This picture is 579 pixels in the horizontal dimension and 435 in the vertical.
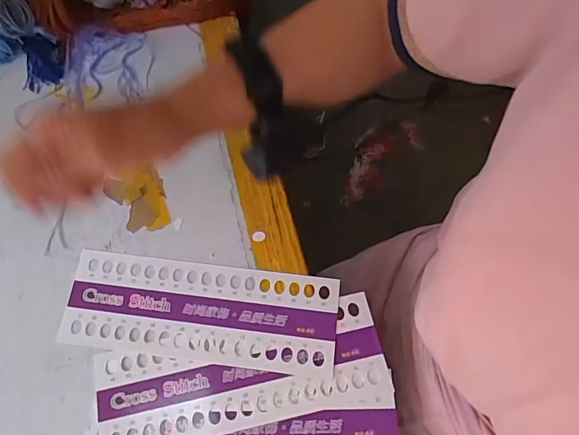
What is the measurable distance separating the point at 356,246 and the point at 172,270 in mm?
838

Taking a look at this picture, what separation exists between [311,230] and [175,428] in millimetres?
853

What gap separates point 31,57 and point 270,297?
1.244ft

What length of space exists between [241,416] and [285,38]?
0.984 feet

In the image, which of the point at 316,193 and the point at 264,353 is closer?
the point at 264,353

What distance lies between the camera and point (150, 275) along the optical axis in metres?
0.39

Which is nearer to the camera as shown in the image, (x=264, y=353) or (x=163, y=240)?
(x=264, y=353)

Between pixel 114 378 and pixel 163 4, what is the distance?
402mm

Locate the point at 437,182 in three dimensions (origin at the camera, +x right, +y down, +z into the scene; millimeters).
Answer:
(397, -93, 1150)

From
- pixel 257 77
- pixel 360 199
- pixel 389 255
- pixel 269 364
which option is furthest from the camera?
pixel 360 199

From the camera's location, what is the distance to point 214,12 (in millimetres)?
483

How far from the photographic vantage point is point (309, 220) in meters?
1.16

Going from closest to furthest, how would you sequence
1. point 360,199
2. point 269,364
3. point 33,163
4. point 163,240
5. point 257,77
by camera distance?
point 33,163
point 257,77
point 269,364
point 163,240
point 360,199

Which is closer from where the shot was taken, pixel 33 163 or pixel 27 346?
pixel 33 163

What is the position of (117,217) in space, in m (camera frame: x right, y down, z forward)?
(-0.167, 0.000, 0.408)

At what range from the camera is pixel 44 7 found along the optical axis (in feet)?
1.44

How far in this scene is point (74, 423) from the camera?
0.34 m

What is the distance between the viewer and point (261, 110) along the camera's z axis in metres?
0.33

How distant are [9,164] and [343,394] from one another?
30.0 cm

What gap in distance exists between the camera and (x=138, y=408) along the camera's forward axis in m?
0.34

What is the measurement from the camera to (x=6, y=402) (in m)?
0.35

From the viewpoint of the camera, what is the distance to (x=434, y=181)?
1.15m

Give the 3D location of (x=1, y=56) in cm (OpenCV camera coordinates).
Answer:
(-32.1, -17.9, 46.3)
